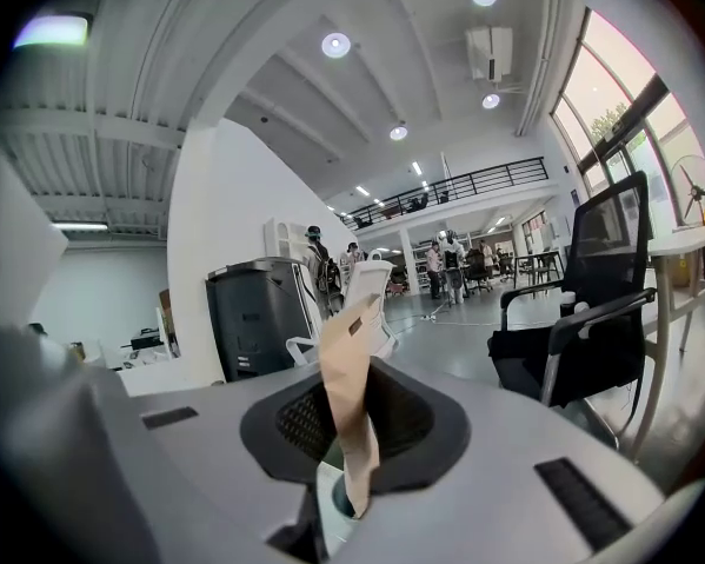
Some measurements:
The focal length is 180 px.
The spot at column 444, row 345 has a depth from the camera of 1.69 m.
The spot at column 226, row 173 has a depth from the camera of 1.94 m.
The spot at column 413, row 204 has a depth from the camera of 5.57 m.
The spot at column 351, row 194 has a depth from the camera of 7.16 m.
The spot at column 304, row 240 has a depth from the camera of 2.78 m.
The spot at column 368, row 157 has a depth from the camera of 5.69 m.
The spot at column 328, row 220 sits 3.70 m from the camera.
